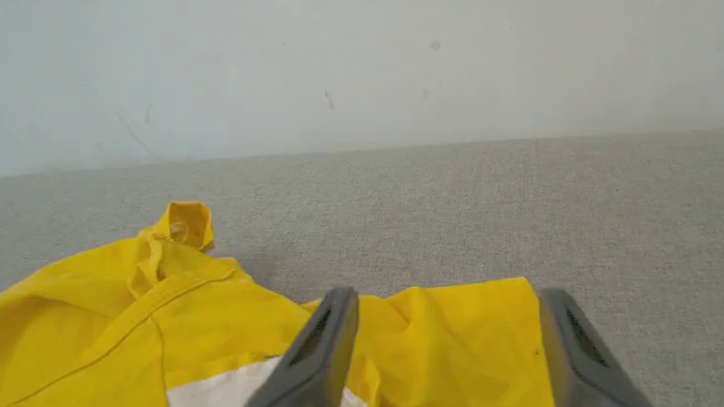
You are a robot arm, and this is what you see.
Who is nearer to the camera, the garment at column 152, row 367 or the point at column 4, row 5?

The garment at column 152, row 367

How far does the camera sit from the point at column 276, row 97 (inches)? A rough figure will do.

About 22 in

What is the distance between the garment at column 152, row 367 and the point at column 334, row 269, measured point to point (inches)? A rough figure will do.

About 5 in

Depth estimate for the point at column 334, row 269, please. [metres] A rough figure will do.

About 0.28 m

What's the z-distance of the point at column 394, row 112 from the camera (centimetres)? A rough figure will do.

About 52 cm

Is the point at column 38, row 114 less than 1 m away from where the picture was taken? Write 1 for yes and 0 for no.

1

